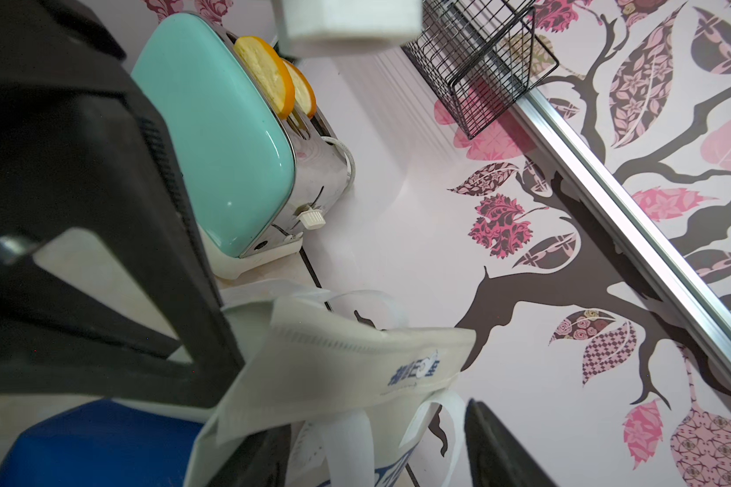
forward fingertip travel left to the toaster seen at 269,170 = 0.262 m.
the toaster seen at 269,170 sideways correction = 0.120 m left.
